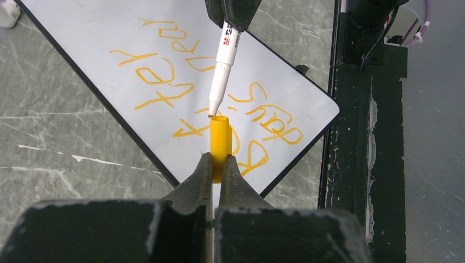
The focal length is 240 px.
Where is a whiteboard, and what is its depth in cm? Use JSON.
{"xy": [139, 44], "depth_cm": 31.5}
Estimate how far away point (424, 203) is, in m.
0.355
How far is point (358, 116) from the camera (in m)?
0.404
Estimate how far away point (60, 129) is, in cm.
43.9
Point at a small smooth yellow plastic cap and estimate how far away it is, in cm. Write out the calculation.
Position in the image: (220, 128)
Edge pixels: (210, 149), (231, 149)
Apparent size = 231 - 210 = 21 px
True size ≈ 1.2 cm
Distance from the camera = focal length · true size / apparent size = 240 · 1.2 / 21 = 13.7 cm
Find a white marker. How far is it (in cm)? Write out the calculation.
Position in the image: (230, 34)
Edge pixels: (213, 115), (232, 26)
Apparent size = √((232 - 213)² + (115 - 26)²) = 91 px
True size ≈ 4.8 cm
Distance from the camera = focal length · true size / apparent size = 240 · 4.8 / 91 = 12.7 cm
